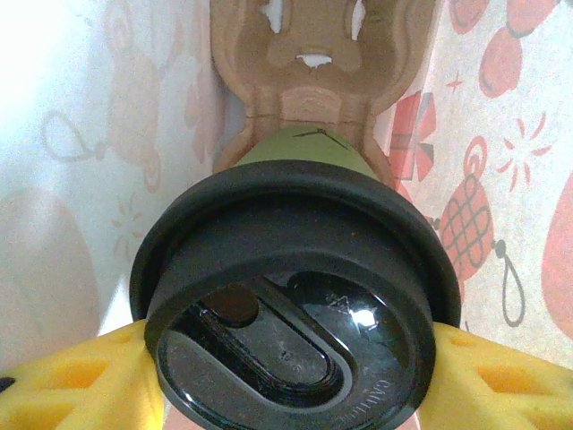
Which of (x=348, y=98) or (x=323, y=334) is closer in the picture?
(x=323, y=334)

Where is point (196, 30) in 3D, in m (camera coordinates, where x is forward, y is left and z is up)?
(0.157, 0.041, 0.084)

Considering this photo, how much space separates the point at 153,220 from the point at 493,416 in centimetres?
11.8

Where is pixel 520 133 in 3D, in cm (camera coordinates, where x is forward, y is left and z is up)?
(10.0, -6.8, 2.3)

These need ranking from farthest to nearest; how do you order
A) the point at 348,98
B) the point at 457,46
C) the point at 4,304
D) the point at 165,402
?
the point at 348,98 → the point at 457,46 → the point at 165,402 → the point at 4,304

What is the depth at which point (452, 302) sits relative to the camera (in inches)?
3.49

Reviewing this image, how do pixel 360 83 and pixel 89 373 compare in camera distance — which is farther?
pixel 360 83

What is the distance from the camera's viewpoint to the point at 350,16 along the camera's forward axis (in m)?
0.193

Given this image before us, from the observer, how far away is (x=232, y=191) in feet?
0.256

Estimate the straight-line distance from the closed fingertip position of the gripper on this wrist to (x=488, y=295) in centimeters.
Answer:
6.4

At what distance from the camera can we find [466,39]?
13.5cm

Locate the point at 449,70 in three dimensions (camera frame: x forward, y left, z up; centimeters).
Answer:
(14.7, -7.0, 6.1)

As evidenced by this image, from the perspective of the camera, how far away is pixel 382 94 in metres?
0.181

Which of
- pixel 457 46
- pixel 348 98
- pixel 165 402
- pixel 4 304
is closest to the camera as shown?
pixel 4 304

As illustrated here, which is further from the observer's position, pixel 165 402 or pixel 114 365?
pixel 165 402

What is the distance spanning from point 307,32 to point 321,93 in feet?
0.150

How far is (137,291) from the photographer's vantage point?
0.304ft

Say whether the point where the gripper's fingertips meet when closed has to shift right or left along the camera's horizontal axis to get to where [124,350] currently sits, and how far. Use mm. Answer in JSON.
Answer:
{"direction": "left", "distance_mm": 36}

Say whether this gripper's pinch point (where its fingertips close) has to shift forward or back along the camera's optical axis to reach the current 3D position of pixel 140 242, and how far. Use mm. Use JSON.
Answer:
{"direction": "forward", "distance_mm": 29}

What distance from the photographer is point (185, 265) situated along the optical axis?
75mm

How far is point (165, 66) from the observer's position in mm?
128

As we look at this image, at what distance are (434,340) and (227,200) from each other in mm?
55

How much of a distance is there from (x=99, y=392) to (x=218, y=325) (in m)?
0.029

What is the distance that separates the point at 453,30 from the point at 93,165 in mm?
148

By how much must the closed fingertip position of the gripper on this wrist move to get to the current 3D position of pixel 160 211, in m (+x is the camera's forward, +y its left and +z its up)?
(0.046, 0.051, 0.035)

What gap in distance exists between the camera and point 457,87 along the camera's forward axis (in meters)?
0.140

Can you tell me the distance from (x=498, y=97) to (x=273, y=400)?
115 millimetres
